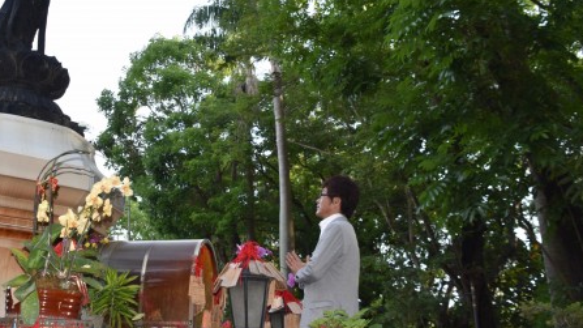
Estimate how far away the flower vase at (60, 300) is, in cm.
395.7
